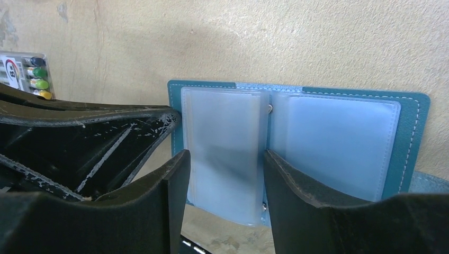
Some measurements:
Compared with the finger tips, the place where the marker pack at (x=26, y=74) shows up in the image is higher.
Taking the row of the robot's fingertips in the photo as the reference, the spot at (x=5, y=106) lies above it.
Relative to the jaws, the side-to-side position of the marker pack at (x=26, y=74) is 9 in left.
